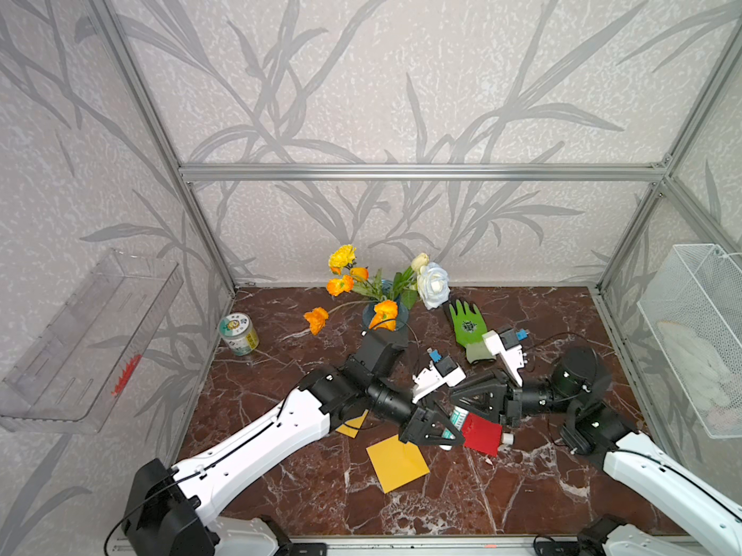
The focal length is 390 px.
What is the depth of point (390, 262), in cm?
120.6
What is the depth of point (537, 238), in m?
1.154
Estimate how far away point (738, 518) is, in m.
0.439
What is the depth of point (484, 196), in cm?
104.6
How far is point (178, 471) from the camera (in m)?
0.427
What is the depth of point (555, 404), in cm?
60.0
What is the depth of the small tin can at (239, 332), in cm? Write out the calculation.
Edge pixels: (226, 314), (252, 351)
Real size ≈ 11.9 cm
Size in pixels = √((252 - 226)² + (351 - 314)²) = 45 px
Depth = focal length · real size / size in pixels = 390 · 11.9 / 45 = 103.1 cm
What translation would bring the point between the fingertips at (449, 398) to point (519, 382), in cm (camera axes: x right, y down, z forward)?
10.3, -2.9, -2.8
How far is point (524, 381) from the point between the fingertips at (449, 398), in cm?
11.9
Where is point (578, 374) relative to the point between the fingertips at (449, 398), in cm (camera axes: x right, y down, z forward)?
16.7, -5.0, -8.5
